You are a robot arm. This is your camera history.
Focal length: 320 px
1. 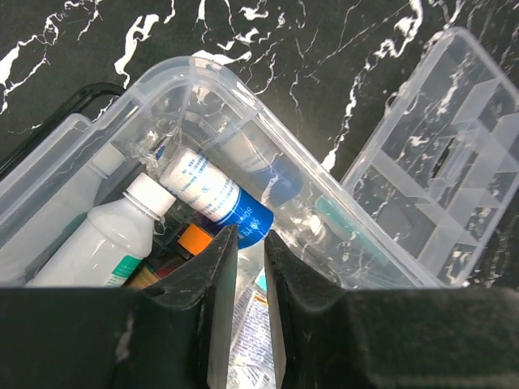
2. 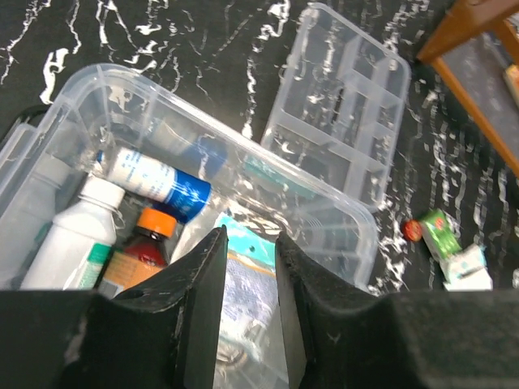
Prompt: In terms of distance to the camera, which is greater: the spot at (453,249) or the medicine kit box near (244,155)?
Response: the spot at (453,249)

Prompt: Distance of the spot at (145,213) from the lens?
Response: 9.9 inches

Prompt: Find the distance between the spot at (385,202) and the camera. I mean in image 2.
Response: 15.4 inches

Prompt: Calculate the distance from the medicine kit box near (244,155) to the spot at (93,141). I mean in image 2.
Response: 4.4 inches

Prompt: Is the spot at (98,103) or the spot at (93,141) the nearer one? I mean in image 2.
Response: the spot at (98,103)

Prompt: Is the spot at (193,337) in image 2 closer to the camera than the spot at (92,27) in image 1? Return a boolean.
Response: true

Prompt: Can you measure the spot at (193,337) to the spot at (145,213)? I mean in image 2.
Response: 7.4 inches

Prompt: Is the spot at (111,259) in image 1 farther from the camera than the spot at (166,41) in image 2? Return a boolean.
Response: false

